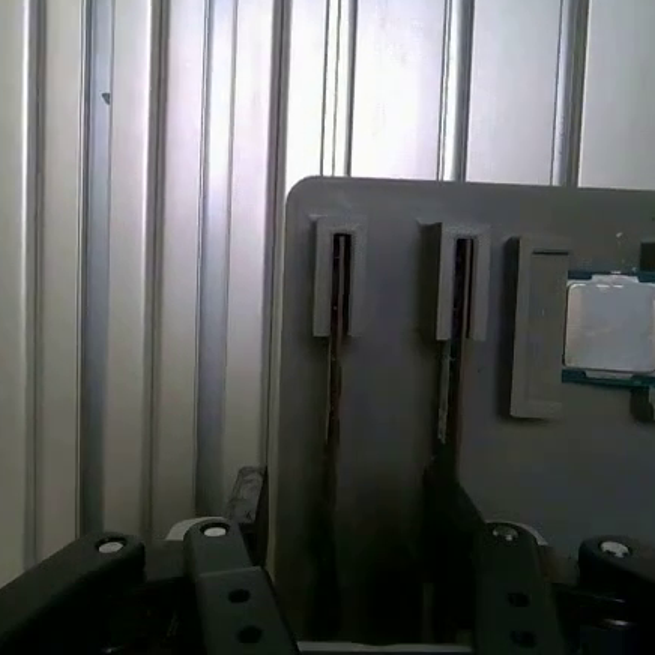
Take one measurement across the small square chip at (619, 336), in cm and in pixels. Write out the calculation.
Real span ≈ 3.6 cm
Endpoints: (617, 384), (623, 272)
Span in pixels = √((623 − 617)² + (384 − 272)²) = 112 px
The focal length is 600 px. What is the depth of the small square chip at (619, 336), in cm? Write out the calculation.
Distance = focal length × real span ÷ span in pixels = 600 × 3.6 ÷ 112 = 19.3 cm
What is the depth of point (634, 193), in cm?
19.2
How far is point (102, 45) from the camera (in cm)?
18.8
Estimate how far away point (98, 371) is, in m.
0.195
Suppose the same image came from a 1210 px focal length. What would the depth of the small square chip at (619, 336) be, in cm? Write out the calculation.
Distance = focal length × real span ÷ span in pixels = 1210 × 3.6 ÷ 112 = 38.9 cm
